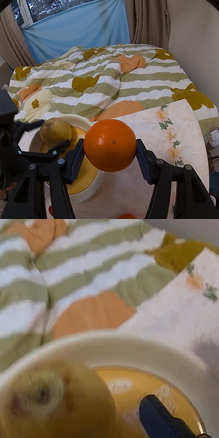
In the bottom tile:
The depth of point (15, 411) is 8.7 centimetres.
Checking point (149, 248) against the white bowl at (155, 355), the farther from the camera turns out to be point (149, 248).
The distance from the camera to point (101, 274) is 50.6 centimetres.
